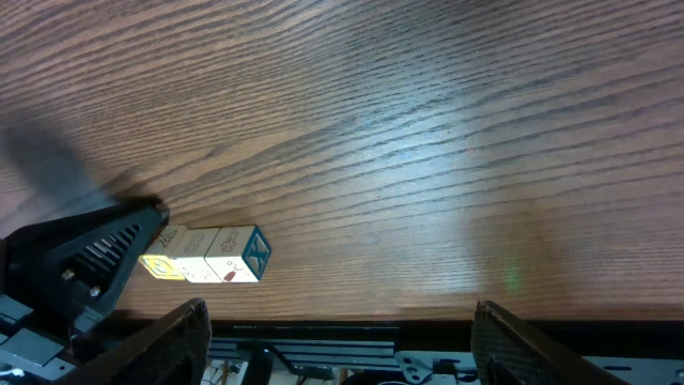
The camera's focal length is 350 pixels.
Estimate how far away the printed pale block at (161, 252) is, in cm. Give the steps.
True span ≈ 3.9 cm
Opposite edges: (161, 278), (163, 227)
Apparent span = √((163 - 161)² + (278 - 227)²) = 51 px
Depth = focal length × true span / apparent span = 350 × 3.9 / 51 = 26.8 cm
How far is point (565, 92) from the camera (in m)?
0.148
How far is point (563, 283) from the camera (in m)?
0.231
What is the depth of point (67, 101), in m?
0.206
